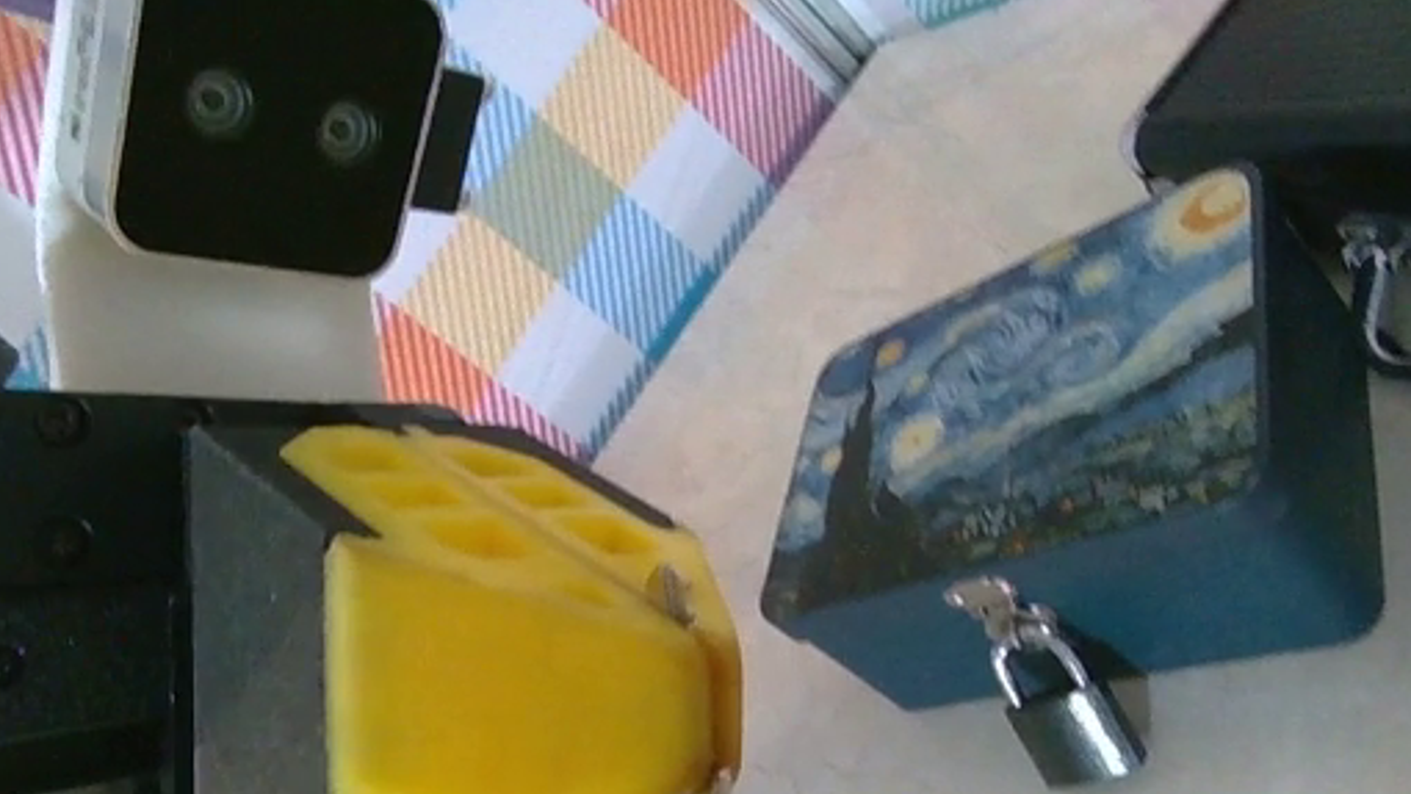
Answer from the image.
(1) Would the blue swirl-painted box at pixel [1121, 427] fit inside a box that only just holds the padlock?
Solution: no
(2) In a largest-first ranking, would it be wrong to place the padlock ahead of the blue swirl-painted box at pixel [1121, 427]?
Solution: yes
